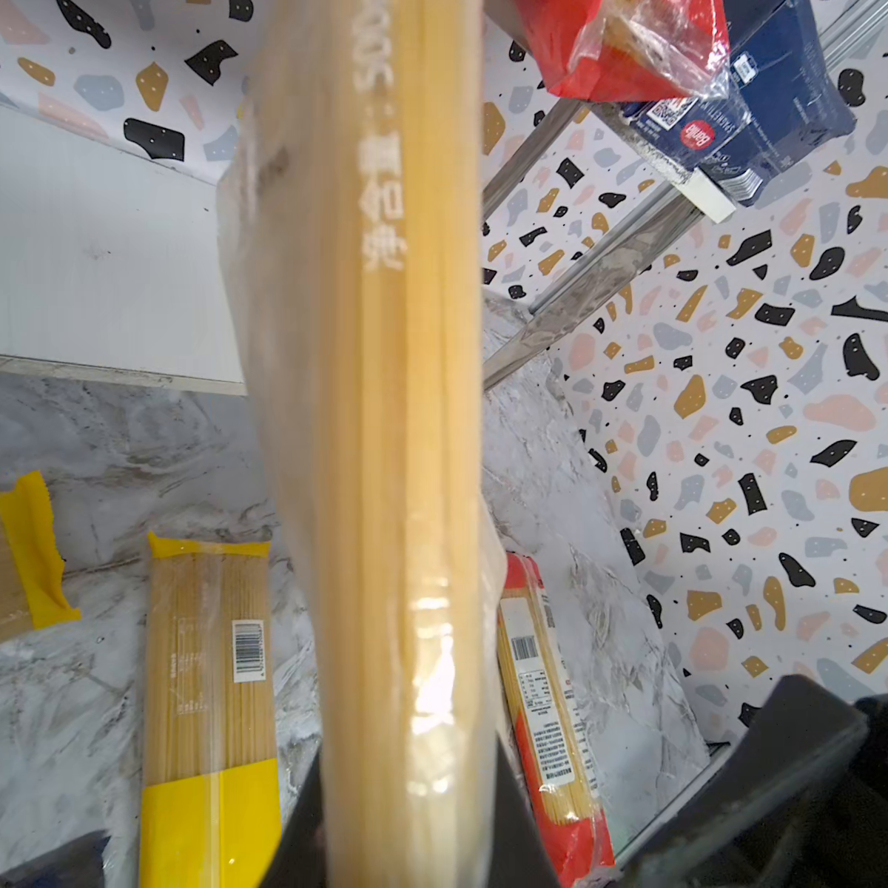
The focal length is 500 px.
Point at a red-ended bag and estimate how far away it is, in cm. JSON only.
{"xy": [614, 63], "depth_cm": 18.6}
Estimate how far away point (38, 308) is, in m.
0.311
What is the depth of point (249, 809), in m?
0.306
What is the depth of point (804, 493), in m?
0.664
